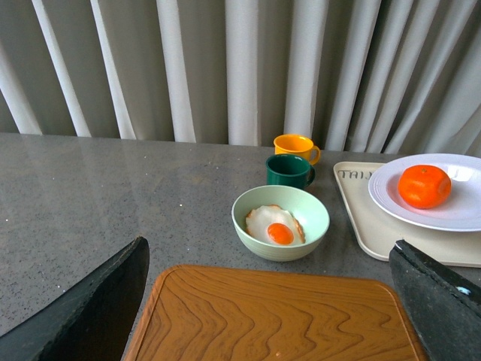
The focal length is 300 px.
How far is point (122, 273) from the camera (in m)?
0.08
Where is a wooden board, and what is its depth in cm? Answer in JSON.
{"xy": [206, 312], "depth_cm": 32.4}
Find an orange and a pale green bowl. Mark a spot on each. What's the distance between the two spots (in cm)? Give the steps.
Orange: at (425, 184), depth ~ 46.6 cm
Pale green bowl: at (308, 210), depth ~ 43.9 cm
Difference across the image ~ 19.3 cm
Depth difference = 46.6 - 43.9 = 2.7 cm
Distance = sqrt(difference across the image**2 + depth difference**2) = sqrt(19.3**2 + 2.7**2) = 19.5 cm
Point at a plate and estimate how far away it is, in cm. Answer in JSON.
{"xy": [458, 214], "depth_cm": 48.9}
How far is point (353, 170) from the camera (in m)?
0.61
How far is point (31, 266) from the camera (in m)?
0.39
